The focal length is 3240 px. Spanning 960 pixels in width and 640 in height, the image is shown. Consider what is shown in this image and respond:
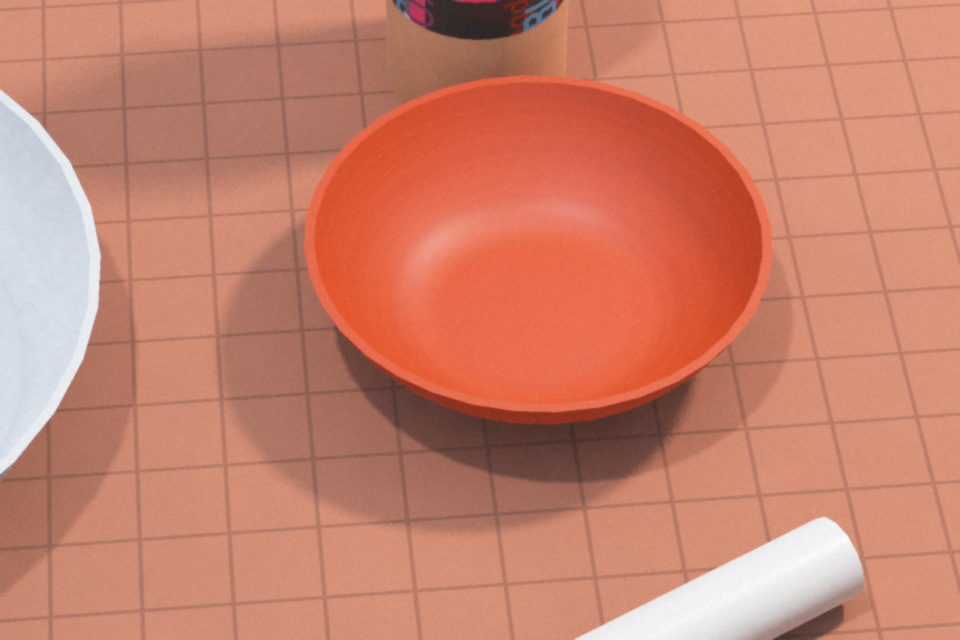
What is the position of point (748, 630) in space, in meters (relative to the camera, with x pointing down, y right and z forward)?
(0.087, 0.075, 0.905)

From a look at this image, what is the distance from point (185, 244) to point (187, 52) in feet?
0.296

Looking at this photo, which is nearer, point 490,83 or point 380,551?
point 380,551

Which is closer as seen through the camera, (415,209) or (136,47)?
(415,209)

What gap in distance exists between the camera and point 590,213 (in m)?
1.031

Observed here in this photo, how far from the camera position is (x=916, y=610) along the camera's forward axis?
0.934 meters

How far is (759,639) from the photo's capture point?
35.82 inches

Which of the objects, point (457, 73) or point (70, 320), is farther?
point (457, 73)

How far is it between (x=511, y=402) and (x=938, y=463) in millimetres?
135

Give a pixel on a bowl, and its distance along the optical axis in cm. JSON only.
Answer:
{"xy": [538, 247], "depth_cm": 102.5}

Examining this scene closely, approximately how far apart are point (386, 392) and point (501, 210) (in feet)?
0.263

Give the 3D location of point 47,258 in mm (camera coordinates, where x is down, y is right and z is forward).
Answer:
(-19, -132, 991)

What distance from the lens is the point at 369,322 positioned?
38.82 inches

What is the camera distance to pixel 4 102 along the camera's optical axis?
3.309ft

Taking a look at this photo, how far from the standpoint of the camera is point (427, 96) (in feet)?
3.355

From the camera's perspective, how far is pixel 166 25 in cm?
110.0

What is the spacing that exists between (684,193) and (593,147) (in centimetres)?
3.5

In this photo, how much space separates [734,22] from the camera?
110.4 cm
